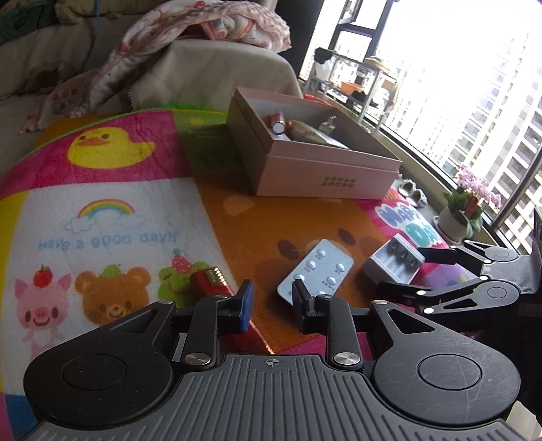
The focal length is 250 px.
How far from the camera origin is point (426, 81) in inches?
72.01

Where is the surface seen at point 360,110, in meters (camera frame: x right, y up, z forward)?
(0.774, 0.986, 1.951)

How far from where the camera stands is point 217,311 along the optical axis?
0.310 ft

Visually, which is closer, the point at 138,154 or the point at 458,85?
the point at 138,154

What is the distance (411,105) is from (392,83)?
367 mm

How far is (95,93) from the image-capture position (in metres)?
0.350

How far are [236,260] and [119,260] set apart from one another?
0.095 metres

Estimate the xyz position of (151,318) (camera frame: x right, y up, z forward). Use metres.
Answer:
(-0.044, -0.035, 0.081)

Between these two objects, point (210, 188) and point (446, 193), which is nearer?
point (210, 188)

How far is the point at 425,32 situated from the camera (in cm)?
159.4

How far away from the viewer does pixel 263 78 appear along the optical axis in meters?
0.448

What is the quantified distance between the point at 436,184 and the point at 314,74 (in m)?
1.782

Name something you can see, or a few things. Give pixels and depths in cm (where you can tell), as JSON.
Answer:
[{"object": "red lighter", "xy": [212, 281], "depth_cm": 17.1}, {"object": "potted plant", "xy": [463, 210], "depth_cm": 135.6}, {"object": "white battery charger", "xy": [392, 261]}, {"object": "pink box", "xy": [321, 176], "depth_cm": 28.0}, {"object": "white remote", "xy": [316, 269], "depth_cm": 21.1}]

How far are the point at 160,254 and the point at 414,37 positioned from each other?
286.8 centimetres

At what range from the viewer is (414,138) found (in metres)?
2.103

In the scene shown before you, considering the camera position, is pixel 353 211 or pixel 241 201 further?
pixel 353 211

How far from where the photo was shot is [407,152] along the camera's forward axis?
2.001 meters

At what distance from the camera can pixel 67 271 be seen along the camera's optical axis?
0.142 m
